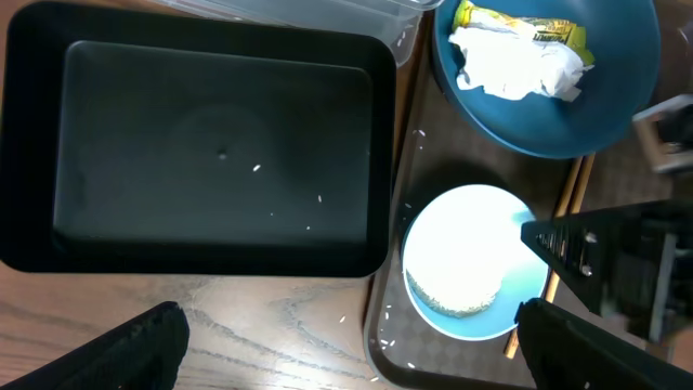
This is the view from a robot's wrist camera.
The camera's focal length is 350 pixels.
**If a wipe transition reveals the image starting from the right edge, is the gripper revealed before or after the small green-and-yellow snack wrapper at column 520, row 22?**
After.

**Does moving the small green-and-yellow snack wrapper at column 520, row 22 to the image centre require decreasing its x-coordinate?**
Yes.

**Which direction, left or right, would you tug the crumpled white tissue at column 509, row 60 to get it farther from the middle of the image?**
Right.

**Would shifting the gripper to the left, as the camera sees it, shrink its sideways misalignment with the crumpled white tissue at column 509, row 60?**
No.

**A crop window starts centred on the image; to move it farther from the shallow black rectangular tray at column 218, row 141, should it slide right or left?**
Right.

**Rotate the picture 90 degrees clockwise: which edge, bottom or top, is the shallow black rectangular tray at column 218, row 141 now closer to?**
Top.

